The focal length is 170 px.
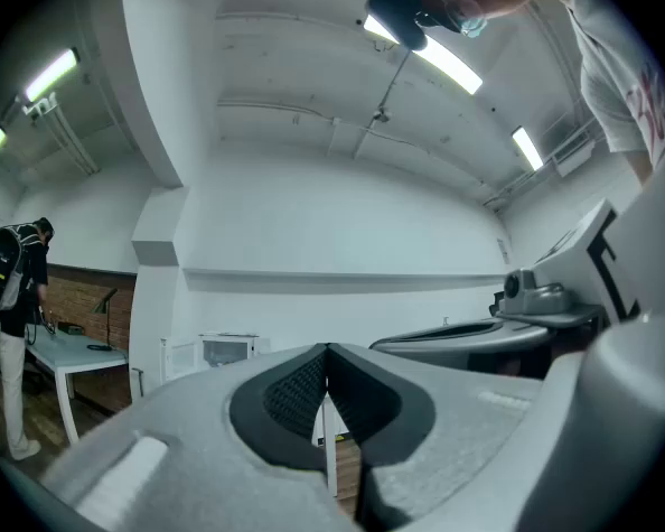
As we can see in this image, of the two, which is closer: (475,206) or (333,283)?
(333,283)

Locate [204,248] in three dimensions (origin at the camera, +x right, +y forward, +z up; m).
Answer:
(-1.001, 1.128, 0.137)

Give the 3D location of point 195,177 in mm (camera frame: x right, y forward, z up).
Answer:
(-1260, 1184, 810)

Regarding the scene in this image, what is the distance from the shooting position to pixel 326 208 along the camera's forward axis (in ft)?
5.18

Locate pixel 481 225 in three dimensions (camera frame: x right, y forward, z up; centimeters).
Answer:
(291.2, 260.9, 77.4)

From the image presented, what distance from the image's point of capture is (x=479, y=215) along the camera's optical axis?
2735 mm

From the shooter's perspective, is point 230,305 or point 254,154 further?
point 254,154

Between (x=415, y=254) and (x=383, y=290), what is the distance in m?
0.56

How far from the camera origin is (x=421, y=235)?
6.149 ft

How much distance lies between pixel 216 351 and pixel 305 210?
1.37 meters

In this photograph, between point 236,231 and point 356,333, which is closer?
point 236,231

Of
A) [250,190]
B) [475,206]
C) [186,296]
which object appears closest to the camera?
[186,296]

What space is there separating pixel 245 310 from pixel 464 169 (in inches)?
145.27

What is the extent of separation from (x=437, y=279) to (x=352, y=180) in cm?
157.4

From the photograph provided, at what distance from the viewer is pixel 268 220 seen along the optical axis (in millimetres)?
1361

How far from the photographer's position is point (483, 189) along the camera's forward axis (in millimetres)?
2568

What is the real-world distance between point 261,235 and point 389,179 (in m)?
1.80

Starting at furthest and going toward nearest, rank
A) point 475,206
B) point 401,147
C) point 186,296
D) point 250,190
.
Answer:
point 475,206, point 401,147, point 250,190, point 186,296

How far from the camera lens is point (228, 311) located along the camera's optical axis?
1186 mm

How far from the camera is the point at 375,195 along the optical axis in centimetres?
185.9

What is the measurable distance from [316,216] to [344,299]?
0.80 m

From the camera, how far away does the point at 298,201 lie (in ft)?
4.98

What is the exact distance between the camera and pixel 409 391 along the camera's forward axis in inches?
2.32
